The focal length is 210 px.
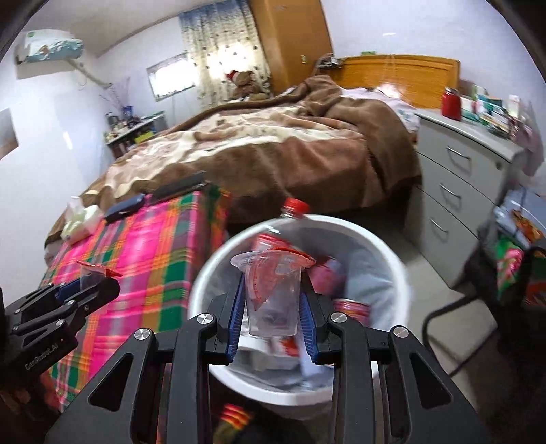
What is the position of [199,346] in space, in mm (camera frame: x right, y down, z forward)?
(-23, 40, 61)

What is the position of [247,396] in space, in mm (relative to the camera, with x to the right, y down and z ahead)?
(-16, 139, 132)

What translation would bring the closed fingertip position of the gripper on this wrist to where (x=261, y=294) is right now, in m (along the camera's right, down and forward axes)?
(-0.004, -0.003, -0.029)

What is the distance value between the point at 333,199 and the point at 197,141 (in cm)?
82.8

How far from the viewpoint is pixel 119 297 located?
0.825 feet

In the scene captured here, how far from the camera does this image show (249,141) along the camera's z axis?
70.3 cm

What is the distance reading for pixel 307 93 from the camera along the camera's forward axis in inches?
51.66

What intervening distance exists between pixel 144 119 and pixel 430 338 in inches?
126.71

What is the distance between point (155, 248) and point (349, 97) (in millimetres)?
996

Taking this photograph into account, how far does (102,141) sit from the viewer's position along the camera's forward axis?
1765 mm

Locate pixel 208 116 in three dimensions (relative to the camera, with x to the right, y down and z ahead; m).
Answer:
(-0.456, -0.857, 1.425)

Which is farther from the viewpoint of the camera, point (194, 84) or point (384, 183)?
point (194, 84)

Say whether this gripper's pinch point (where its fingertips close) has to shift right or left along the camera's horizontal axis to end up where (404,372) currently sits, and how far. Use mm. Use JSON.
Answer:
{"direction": "right", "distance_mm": 41}

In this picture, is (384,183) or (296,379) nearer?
(296,379)

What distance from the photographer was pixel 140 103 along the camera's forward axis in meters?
2.028

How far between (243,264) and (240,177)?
578 mm

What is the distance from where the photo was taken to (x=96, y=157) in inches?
64.95

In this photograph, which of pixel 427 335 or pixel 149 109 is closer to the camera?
pixel 427 335

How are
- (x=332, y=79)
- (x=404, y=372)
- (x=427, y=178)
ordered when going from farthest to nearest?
(x=332, y=79), (x=427, y=178), (x=404, y=372)

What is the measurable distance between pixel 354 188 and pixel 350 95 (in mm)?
571

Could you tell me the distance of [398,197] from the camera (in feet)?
2.427

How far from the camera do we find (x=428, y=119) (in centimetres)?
45.9

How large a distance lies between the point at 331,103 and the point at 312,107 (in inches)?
4.43

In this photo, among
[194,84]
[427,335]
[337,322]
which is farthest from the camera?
[194,84]

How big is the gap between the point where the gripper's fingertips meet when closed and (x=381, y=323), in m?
0.156

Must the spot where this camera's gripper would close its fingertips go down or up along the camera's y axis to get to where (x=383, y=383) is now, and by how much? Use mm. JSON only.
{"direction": "down", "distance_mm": 20}

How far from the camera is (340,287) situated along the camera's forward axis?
10.74 inches
